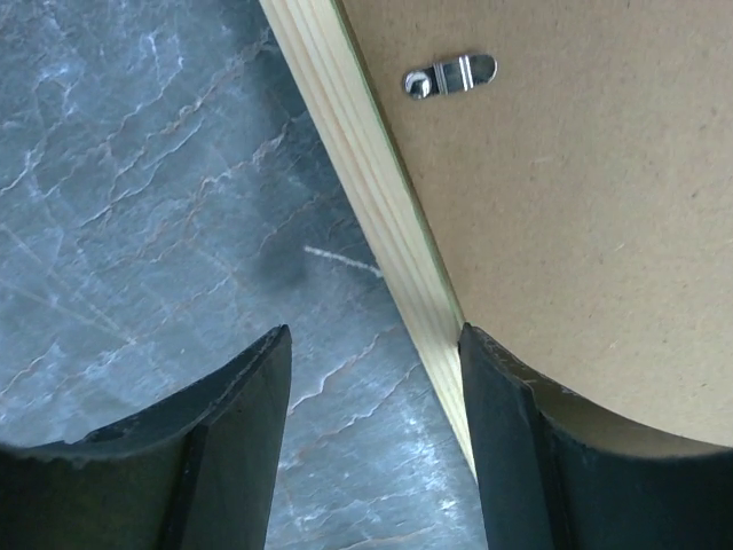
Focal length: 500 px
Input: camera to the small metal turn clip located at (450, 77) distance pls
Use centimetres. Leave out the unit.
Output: 12.6
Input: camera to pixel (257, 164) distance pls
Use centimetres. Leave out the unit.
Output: 14.9
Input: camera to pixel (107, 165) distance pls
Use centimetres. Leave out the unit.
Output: 15.0
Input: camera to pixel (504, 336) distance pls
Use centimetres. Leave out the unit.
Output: 16.5
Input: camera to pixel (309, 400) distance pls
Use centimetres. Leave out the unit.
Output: 19.3
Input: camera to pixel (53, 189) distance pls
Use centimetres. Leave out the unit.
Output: 15.4
